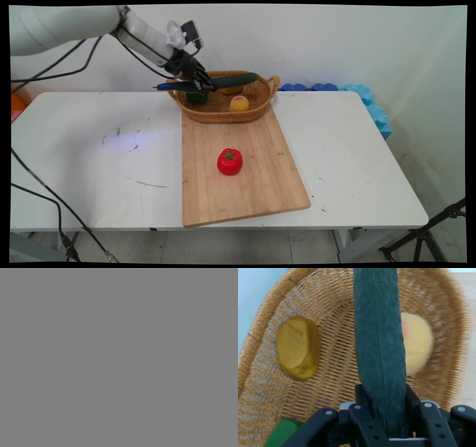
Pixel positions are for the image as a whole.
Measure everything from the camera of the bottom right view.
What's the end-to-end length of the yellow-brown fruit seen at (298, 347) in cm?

Approximately 8.5cm.

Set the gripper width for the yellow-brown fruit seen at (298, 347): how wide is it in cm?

Approximately 5.9cm.

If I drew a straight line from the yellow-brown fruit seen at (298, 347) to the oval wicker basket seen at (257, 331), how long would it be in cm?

Approximately 6.0cm.

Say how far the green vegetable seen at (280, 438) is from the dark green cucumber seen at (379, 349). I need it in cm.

Approximately 17.2cm.

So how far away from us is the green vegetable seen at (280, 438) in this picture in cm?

Approximately 28.5cm.

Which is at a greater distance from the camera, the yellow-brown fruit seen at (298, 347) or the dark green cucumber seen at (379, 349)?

The yellow-brown fruit.

